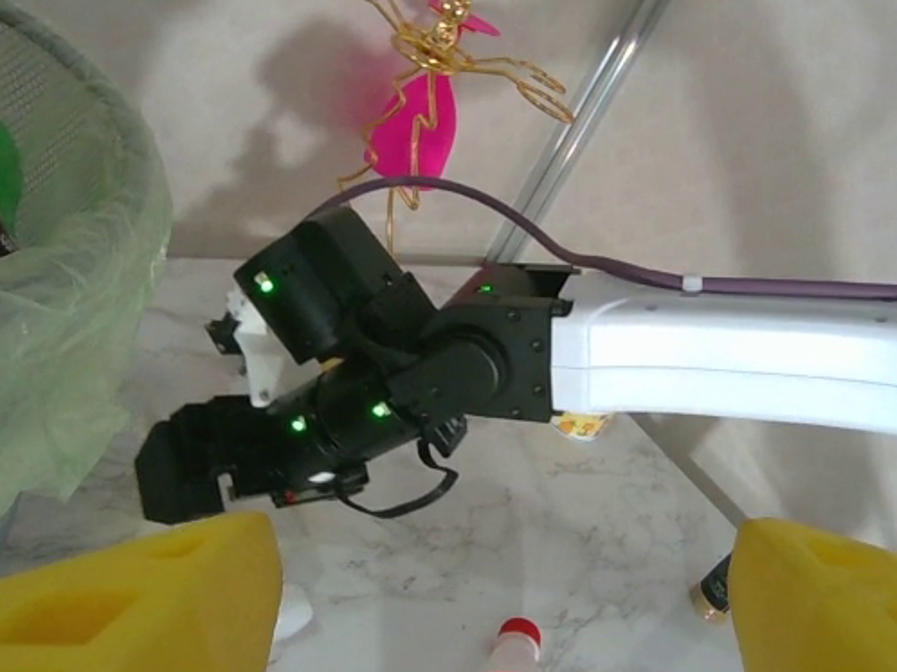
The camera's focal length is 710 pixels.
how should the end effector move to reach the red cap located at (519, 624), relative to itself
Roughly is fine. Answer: Shift 9 millimetres right, 348 millimetres down and 259 millimetres forward.
